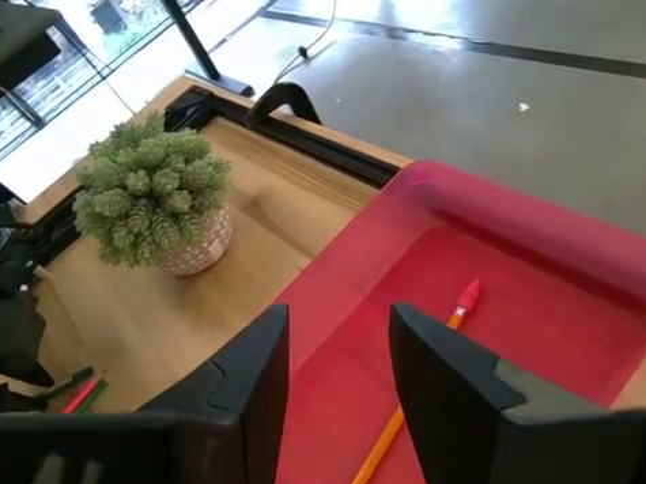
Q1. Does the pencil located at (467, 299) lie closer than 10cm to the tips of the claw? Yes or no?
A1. No.

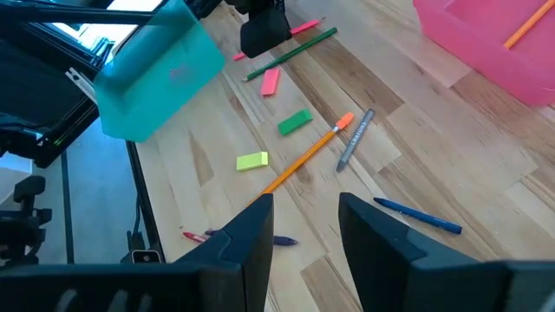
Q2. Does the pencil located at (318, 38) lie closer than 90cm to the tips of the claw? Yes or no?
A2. Yes.

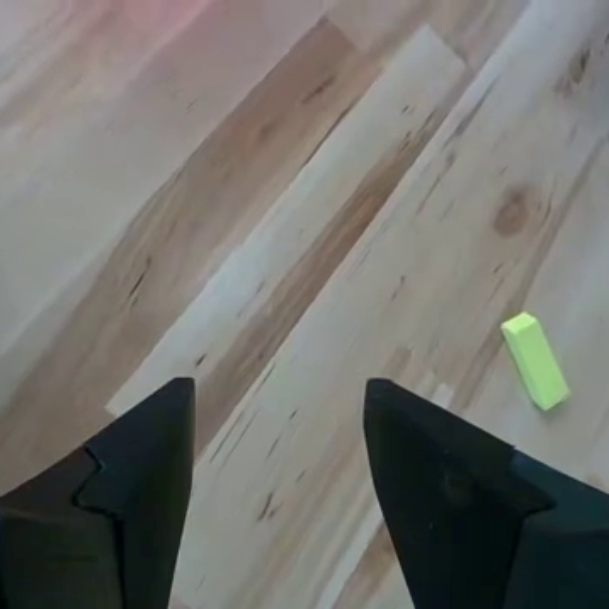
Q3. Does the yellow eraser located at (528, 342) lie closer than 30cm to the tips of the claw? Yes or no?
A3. Yes.

